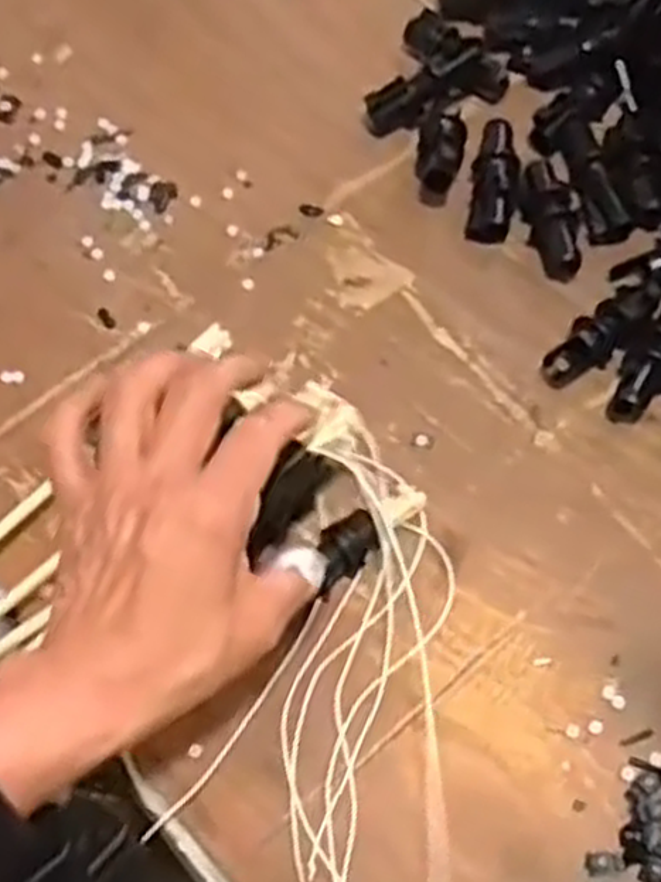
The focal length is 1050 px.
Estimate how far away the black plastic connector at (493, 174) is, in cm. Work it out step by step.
Edges: (501, 118), (487, 244)
True size ≈ 6.6 cm
Apparent size = √((501 - 487)² + (244 - 118)²) = 127 px
Distance = focal length · true size / apparent size = 1050 · 6.6 / 127 = 54.6 cm
